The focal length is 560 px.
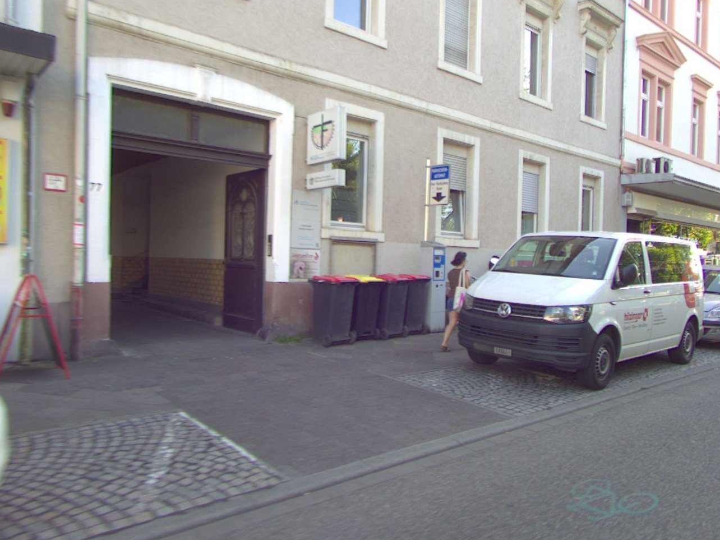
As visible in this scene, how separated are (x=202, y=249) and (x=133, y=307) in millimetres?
2465

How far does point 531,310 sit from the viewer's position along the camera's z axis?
275 inches

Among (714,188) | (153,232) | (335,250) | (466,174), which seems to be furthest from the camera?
(714,188)

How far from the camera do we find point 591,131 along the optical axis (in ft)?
51.1

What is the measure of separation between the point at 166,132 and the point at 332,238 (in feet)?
10.5

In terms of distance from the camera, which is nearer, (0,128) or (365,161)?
(0,128)

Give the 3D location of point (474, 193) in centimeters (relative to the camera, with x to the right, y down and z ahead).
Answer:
(247, -161, 1225)

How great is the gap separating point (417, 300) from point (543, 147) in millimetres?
6310

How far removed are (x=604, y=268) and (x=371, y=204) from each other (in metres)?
4.48

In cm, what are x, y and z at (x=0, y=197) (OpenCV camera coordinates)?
(-418, -82, 628)

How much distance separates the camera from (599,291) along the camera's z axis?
679 centimetres

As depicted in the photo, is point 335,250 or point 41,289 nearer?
point 41,289

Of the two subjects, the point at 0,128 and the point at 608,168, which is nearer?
the point at 0,128

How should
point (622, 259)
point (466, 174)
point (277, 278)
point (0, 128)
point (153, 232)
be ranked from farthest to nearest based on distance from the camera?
point (153, 232) > point (466, 174) > point (277, 278) > point (622, 259) > point (0, 128)

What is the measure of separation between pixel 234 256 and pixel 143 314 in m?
2.62

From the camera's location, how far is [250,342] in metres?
8.38

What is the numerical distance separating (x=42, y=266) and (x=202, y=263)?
457 centimetres

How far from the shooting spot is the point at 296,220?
9114 millimetres

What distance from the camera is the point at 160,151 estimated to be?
7831mm

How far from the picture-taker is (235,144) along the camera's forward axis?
868cm

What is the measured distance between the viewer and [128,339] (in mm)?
8096

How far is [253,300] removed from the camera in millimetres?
9398

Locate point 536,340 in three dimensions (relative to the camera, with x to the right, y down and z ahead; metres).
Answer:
(2.10, 0.80, 6.74)
